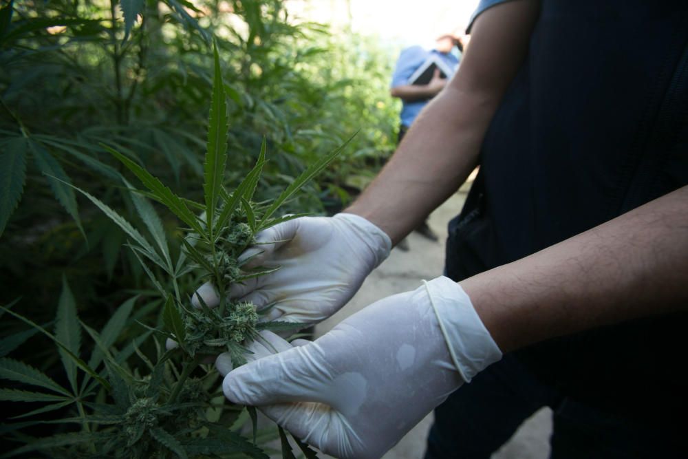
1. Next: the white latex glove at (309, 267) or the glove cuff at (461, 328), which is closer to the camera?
the glove cuff
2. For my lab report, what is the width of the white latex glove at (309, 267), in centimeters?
around 9.3cm
